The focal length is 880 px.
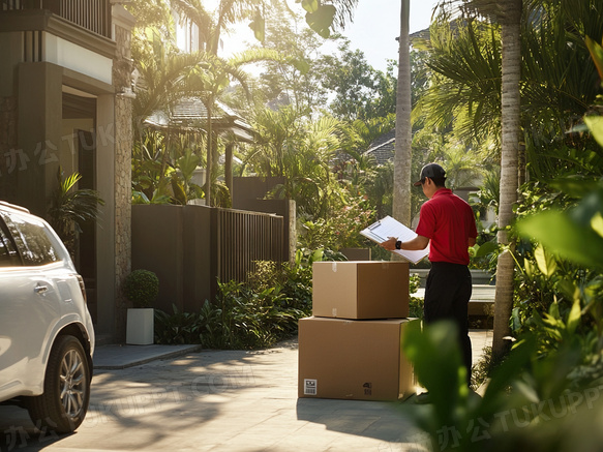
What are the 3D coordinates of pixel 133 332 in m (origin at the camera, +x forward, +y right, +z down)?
(13.09, -2.49, 1.59)

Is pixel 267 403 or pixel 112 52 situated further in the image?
pixel 112 52

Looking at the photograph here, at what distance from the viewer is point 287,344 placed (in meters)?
13.6

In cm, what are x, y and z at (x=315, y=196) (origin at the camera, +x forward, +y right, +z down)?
(2367, 39, -81)

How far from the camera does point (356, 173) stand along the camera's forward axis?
3343 centimetres

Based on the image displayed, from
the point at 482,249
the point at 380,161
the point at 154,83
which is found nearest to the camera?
the point at 482,249

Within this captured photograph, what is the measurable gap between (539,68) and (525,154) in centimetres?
139

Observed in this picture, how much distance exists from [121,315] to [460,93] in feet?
20.4

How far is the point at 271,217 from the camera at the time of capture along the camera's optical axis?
55.5 ft

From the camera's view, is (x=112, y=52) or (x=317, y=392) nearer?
(x=317, y=392)

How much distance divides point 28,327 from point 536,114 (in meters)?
6.61

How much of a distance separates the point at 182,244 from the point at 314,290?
627cm

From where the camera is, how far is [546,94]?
9.91 metres

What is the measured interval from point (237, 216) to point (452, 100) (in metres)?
4.69

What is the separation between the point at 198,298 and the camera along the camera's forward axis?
45.9 feet

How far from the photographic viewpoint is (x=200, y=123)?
21.0 metres

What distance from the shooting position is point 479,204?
2884 cm

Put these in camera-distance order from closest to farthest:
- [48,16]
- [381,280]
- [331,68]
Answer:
[381,280] → [48,16] → [331,68]

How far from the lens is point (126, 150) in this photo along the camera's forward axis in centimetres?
1432

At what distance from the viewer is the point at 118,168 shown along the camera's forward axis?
45.4ft

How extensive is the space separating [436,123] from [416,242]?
5.45 meters

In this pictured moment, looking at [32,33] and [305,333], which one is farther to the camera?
[32,33]

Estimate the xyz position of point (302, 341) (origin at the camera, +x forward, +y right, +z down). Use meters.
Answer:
(8.02, 0.01, 1.06)
